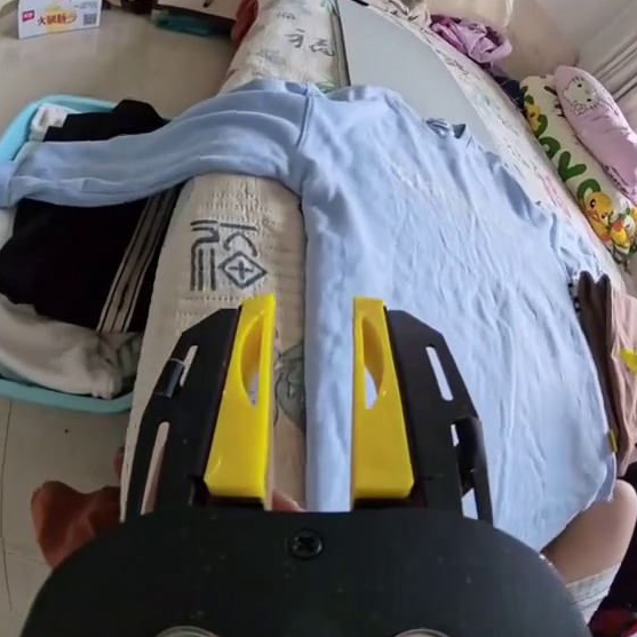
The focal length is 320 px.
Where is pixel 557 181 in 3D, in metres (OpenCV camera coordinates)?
(1.034, -0.564, 1.064)

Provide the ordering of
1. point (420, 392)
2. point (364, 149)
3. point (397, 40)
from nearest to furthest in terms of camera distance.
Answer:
point (420, 392)
point (364, 149)
point (397, 40)

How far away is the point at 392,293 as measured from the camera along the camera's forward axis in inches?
12.16

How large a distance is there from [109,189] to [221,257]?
227mm

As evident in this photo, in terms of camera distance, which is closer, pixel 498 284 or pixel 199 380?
pixel 199 380

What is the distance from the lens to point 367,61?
1.889 ft

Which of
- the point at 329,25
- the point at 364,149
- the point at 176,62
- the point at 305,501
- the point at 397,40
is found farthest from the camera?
the point at 176,62

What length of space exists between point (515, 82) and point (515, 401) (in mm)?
2110

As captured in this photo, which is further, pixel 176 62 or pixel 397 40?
pixel 176 62

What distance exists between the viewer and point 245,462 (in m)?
0.067

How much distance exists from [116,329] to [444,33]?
7.000 ft

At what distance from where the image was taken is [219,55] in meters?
1.184

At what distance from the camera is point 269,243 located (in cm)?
28.8

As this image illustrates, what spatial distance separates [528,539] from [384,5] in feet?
6.324

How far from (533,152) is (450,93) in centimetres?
56.2

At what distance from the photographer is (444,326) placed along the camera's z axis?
0.326 m

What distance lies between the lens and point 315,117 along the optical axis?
1.152 feet

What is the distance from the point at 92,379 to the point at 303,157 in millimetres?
384

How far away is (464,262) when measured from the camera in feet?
1.292

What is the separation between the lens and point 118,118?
0.451 meters

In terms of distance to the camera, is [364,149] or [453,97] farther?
[453,97]

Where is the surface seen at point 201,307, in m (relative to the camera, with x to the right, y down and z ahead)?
(-0.094, -0.008, 0.247)

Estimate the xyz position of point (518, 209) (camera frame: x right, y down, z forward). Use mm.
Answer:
(425, -221, 573)
